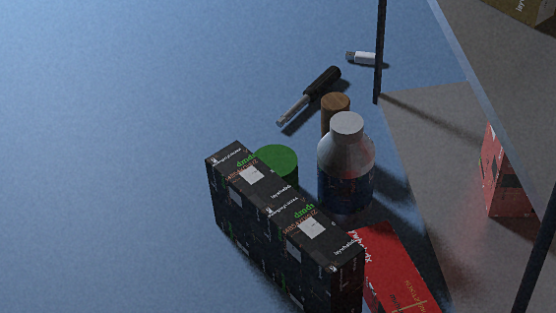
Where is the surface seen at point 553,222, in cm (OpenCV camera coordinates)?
(15.0, 3.6, 39.8)

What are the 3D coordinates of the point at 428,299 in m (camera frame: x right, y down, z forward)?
(0.124, 0.118, 0.594)

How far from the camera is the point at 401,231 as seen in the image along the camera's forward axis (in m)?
0.690

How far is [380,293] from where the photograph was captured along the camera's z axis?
23.63 inches

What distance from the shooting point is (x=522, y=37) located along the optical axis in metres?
0.514

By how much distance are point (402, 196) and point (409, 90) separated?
14.8 cm

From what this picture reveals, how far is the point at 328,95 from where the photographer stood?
72.3 centimetres

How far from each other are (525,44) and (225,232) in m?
0.330

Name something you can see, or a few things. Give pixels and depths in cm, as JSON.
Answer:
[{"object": "plug", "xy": [361, 57], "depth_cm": 86.1}, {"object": "screwdriver", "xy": [312, 93], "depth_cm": 81.3}, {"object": "box", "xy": [287, 237], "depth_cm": 57.7}, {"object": "bottle", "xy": [345, 169], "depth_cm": 64.3}]

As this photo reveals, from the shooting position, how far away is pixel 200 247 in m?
0.688

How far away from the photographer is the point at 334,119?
64.1cm

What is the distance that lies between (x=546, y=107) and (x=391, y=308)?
21.5 centimetres

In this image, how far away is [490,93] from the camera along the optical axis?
18.72 inches

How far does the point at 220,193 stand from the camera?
2.135 ft
